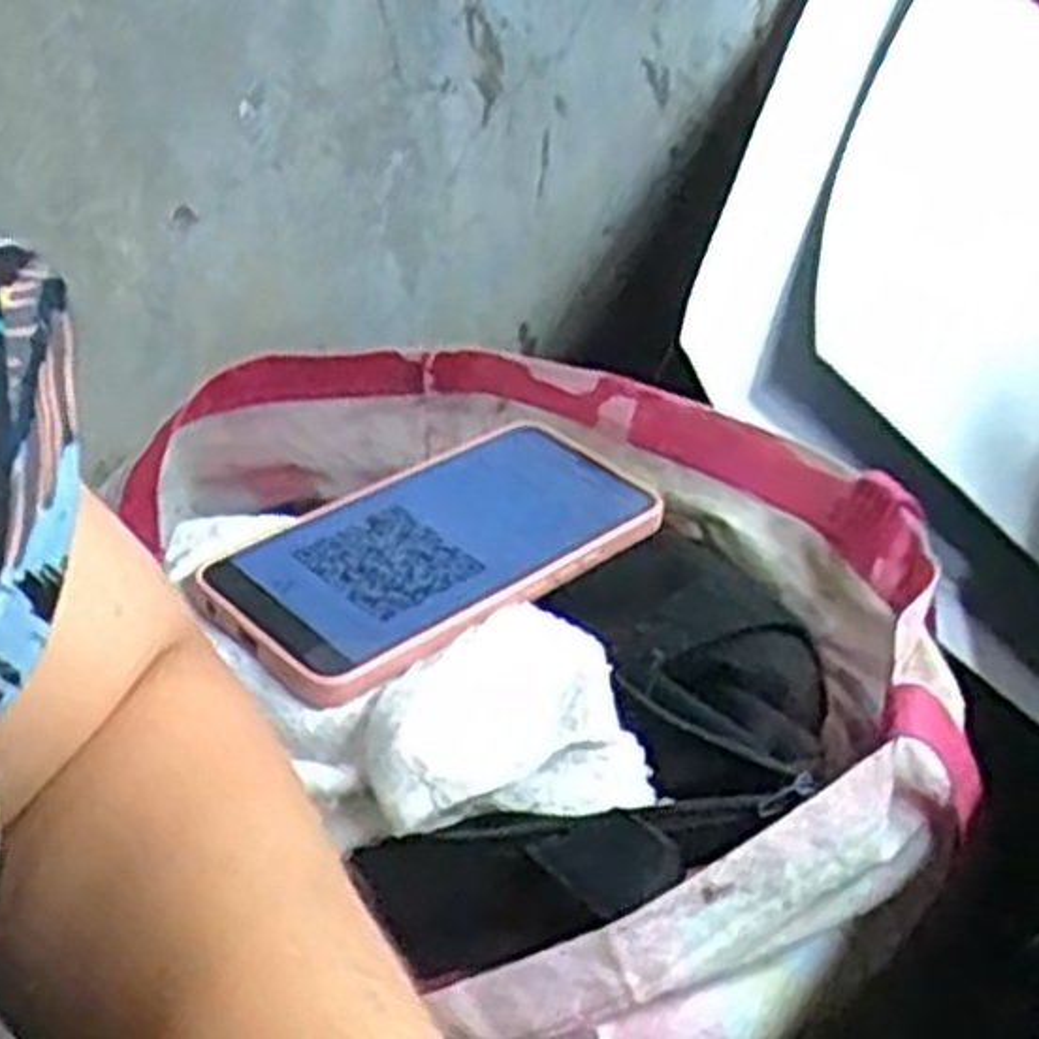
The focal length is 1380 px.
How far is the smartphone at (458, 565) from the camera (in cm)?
48.8
